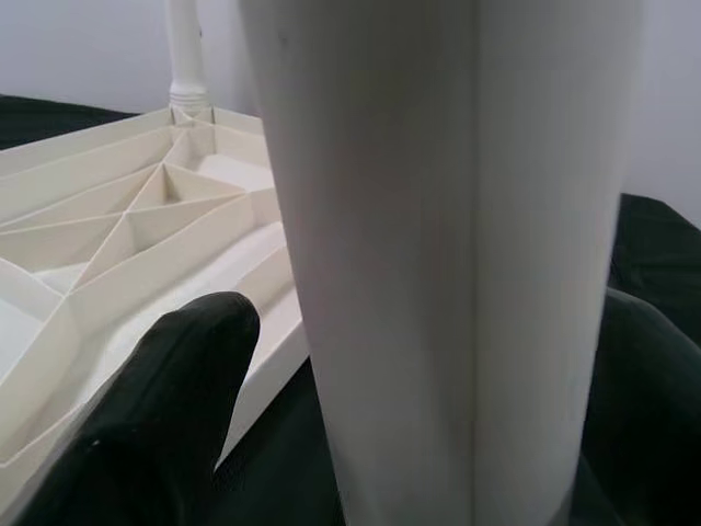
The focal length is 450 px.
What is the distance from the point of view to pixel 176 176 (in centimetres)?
36.5

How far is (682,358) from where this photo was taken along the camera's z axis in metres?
0.06

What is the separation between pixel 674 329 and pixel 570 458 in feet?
0.09

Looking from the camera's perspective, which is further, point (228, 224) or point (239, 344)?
point (228, 224)

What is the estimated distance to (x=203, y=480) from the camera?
64 mm

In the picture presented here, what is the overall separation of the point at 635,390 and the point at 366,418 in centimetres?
4.0

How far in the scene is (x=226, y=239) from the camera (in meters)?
0.31

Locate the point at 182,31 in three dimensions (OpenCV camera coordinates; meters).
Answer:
(-0.169, -0.226, 0.440)

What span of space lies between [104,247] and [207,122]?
24.6 cm

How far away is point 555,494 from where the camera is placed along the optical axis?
0.07 meters

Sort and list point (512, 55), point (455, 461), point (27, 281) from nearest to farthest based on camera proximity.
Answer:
1. point (512, 55)
2. point (455, 461)
3. point (27, 281)

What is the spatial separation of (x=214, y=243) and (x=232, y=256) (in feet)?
0.05

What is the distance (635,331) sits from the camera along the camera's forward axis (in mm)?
68

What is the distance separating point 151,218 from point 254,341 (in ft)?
0.77

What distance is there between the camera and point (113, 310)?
0.24 m

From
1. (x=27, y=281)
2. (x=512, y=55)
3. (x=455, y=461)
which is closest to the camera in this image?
(x=512, y=55)

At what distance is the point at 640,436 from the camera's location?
6.3 centimetres

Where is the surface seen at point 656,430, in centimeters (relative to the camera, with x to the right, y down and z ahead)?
(4.2, 2.4, 6.1)

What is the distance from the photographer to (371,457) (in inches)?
2.76

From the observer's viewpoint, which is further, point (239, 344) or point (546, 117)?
point (239, 344)

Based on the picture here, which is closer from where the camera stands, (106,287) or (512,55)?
(512,55)

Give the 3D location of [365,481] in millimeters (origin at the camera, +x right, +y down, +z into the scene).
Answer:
(2, 37, 73)

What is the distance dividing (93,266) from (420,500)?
234mm
